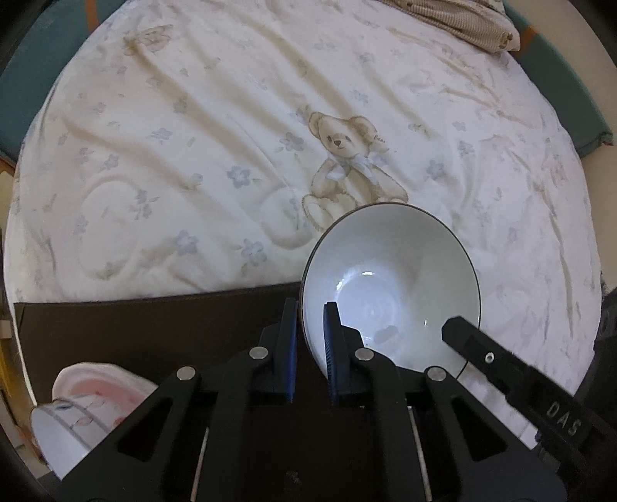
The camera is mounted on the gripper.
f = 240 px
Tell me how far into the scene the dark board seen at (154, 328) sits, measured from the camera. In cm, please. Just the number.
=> 16.2
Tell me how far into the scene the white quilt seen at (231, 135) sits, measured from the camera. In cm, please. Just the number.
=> 20.1
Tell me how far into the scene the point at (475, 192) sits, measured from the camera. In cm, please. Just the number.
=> 21.7
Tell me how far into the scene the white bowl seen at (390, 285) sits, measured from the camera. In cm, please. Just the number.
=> 15.4
